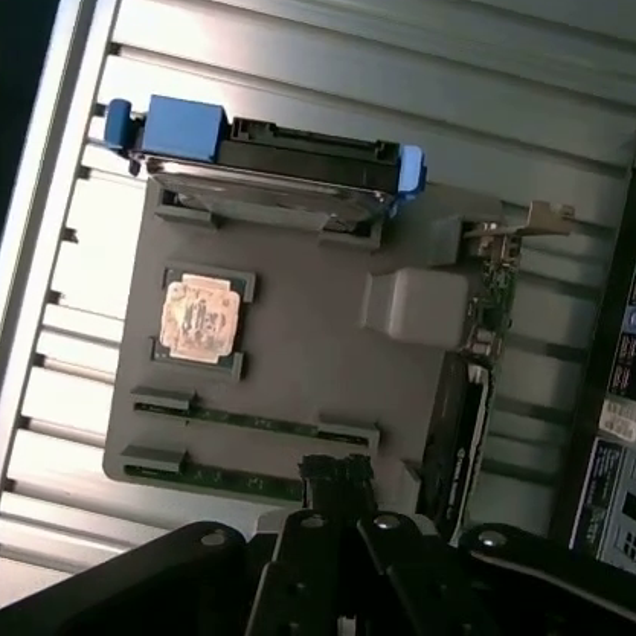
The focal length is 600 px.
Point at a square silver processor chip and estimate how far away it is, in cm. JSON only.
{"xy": [200, 308], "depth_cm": 34.8}
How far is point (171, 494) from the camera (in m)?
0.368
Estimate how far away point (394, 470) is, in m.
0.359
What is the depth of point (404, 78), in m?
0.375
